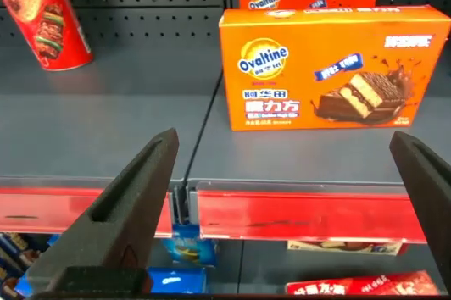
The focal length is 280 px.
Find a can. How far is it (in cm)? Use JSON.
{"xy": [52, 29], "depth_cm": 35.2}
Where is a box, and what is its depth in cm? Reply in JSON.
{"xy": [331, 67], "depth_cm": 23.1}
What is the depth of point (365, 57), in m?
0.226
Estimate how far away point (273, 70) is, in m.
0.233
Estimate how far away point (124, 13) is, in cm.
42.9
